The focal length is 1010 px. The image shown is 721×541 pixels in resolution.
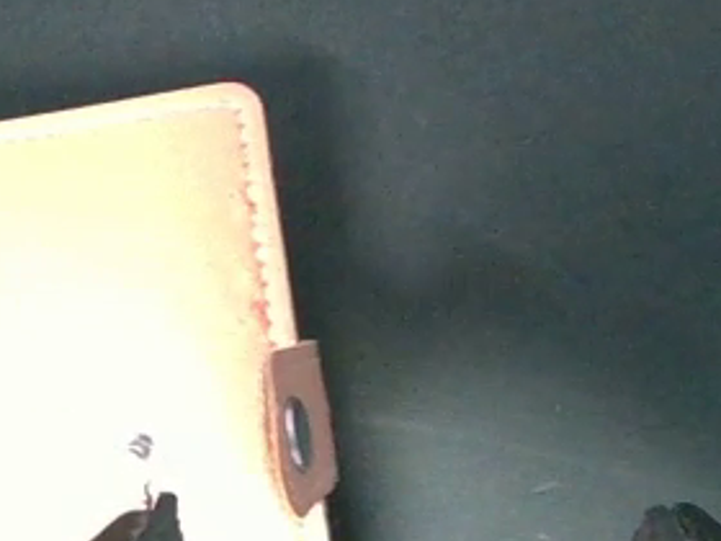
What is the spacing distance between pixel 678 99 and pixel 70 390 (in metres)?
0.105

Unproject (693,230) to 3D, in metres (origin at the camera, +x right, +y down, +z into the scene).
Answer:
(0.053, -0.006, 0.160)

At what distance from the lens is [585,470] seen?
162mm

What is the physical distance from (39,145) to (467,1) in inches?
2.84

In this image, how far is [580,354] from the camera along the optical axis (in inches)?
6.39

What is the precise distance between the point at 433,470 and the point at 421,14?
0.075 meters

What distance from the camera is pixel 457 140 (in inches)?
6.50

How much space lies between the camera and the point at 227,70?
17.1 cm

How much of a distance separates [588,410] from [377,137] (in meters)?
0.056

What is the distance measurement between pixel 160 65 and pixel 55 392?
0.059 metres

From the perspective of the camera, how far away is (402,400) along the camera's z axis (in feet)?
0.547

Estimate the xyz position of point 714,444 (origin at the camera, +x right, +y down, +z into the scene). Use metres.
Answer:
(0.056, 0.027, 0.159)

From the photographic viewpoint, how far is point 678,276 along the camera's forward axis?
16.0 centimetres

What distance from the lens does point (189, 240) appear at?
0.150 m

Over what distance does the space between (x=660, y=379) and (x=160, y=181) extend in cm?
8.4

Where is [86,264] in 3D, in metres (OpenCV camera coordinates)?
(-0.041, -0.001, 0.151)

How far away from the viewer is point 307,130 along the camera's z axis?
16.9 centimetres

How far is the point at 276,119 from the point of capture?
0.170 meters
